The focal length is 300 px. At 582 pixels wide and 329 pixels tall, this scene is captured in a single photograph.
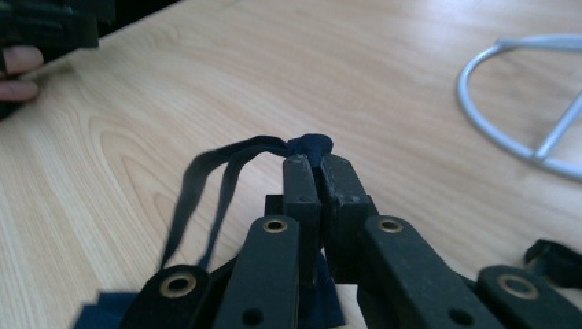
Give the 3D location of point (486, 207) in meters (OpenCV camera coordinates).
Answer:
(0.094, 0.021, 0.142)

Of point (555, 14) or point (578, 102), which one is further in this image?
point (555, 14)

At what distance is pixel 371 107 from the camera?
20.0cm

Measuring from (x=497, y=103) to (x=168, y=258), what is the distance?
0.698 feet

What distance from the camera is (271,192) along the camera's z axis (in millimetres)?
166

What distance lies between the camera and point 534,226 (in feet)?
0.435

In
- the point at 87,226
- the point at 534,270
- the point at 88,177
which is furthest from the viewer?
the point at 88,177

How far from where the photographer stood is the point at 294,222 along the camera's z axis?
72 mm

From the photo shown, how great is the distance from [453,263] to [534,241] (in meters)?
0.037

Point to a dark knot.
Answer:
[309,145]

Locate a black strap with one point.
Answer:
(190, 189)

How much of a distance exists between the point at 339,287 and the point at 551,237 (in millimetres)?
98

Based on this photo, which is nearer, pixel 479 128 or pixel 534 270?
pixel 534 270

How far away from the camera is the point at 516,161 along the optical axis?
0.156 m

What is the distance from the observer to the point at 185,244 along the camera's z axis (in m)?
0.153

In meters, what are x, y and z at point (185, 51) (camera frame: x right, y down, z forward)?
(-0.103, -0.111, 0.292)

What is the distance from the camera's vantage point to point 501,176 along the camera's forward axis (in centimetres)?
15.2

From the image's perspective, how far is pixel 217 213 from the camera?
0.524ft

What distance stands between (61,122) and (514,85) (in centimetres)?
33.9
